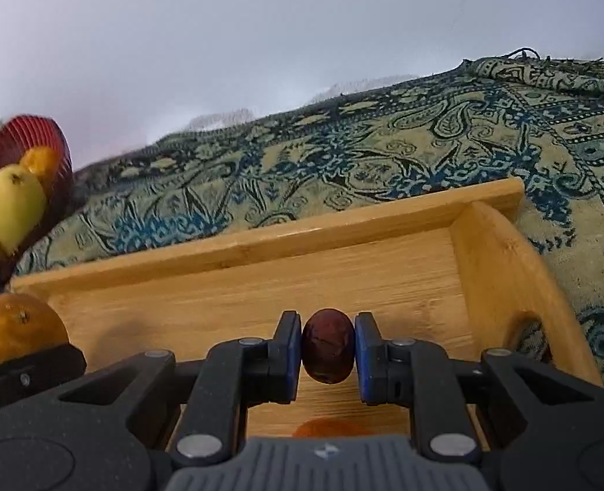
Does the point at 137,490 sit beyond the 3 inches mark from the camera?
nope
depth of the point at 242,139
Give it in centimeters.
approx. 43.2 centimeters
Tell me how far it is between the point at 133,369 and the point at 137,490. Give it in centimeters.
approx. 3.9 centimeters
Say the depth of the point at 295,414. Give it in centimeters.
approx. 17.8 centimeters
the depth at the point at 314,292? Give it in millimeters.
approx. 225 millimeters
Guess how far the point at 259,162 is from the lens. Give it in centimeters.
approx. 37.1 centimeters
